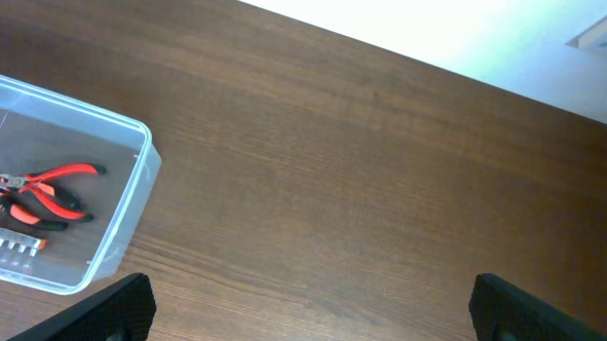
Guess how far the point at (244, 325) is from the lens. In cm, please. 42.3
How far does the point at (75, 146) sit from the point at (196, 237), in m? 0.202
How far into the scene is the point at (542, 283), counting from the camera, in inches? 19.7
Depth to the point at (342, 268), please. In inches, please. 18.1
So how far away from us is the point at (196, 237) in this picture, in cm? 44.0
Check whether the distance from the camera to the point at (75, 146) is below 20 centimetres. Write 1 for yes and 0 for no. 0
